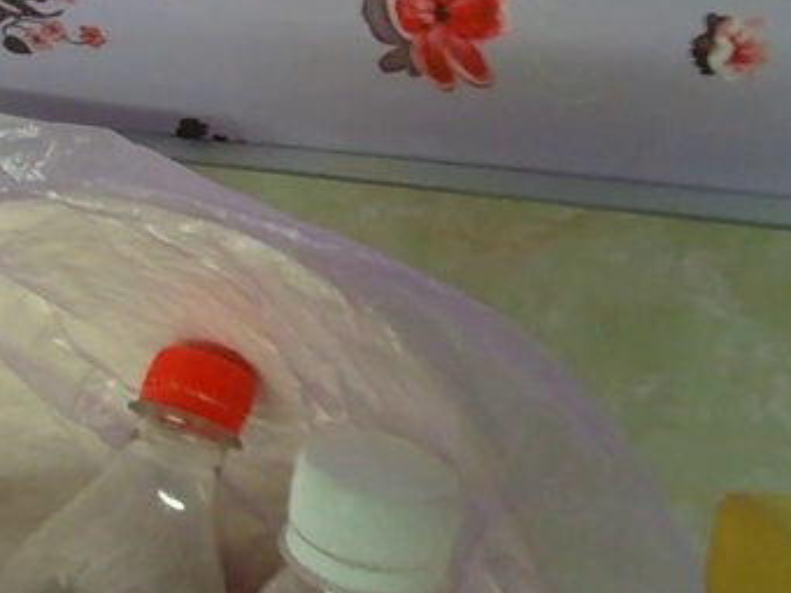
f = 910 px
Operator: To crop this photo so the white cap near (373, 501) stays in but the red cap near (201, 380) is cut off, which side should I trim from, right or left?
Robot: left
Operator: Would it be wrong to deny that the red cap near (201, 380) is to the right of the white cap near (373, 501), from the camera's perspective?
Robot: no
Operator: If the camera's view of one object were obstructed by the other after lining them up, which would be doing the obstructing, the white cap near (373, 501) or the red cap near (201, 380)?
Robot: the white cap
